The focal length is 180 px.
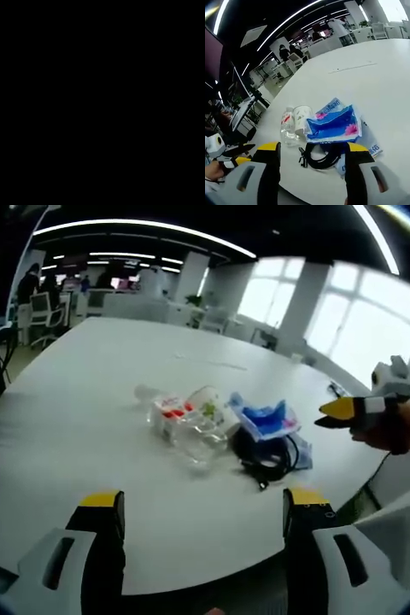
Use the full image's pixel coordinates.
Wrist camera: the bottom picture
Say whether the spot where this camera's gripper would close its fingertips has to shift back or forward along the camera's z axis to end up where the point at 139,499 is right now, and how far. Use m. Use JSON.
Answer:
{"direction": "forward", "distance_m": 0.058}

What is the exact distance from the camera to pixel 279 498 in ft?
0.777

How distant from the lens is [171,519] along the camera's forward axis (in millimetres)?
172

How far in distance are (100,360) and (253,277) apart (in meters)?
4.895

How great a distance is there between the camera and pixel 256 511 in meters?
0.210

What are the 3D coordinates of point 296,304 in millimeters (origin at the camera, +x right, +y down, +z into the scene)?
(1710, -1952, 2627)

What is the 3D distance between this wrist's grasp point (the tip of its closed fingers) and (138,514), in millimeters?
97

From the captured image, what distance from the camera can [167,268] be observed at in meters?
4.274

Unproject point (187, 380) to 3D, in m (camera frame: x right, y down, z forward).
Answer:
(-0.044, -0.074, 0.454)

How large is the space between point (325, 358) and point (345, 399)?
2.760 meters

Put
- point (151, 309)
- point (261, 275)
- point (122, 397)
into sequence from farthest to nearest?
point (261, 275)
point (151, 309)
point (122, 397)

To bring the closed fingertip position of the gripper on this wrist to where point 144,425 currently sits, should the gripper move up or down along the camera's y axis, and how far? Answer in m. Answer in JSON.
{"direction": "up", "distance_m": 0.029}

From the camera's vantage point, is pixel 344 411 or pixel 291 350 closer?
pixel 344 411

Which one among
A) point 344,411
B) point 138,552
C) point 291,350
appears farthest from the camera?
point 291,350

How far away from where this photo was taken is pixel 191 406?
268 millimetres

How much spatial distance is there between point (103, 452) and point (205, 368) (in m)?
0.421

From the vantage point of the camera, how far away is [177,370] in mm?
490

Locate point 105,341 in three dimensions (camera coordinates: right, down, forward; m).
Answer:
(-0.348, -0.247, 0.539)

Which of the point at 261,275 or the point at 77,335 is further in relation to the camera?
the point at 261,275

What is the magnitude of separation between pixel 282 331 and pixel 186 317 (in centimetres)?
183.3

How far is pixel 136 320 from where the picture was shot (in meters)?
0.932

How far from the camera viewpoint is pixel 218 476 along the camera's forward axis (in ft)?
0.795

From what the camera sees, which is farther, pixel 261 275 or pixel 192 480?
pixel 261 275

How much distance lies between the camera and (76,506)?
0.141 m

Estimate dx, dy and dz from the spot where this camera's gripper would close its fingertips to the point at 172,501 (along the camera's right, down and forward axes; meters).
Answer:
(-0.030, 0.054, 0.069)

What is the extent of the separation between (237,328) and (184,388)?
134.68 inches

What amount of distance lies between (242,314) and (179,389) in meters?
4.585
